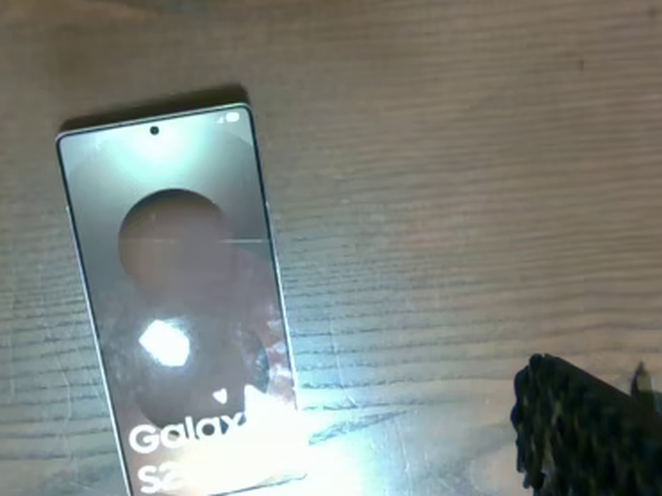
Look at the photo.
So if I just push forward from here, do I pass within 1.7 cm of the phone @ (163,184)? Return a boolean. false
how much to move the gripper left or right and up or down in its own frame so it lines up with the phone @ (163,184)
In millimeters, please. left 31 and down 27
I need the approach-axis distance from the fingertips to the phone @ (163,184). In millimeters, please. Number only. 130
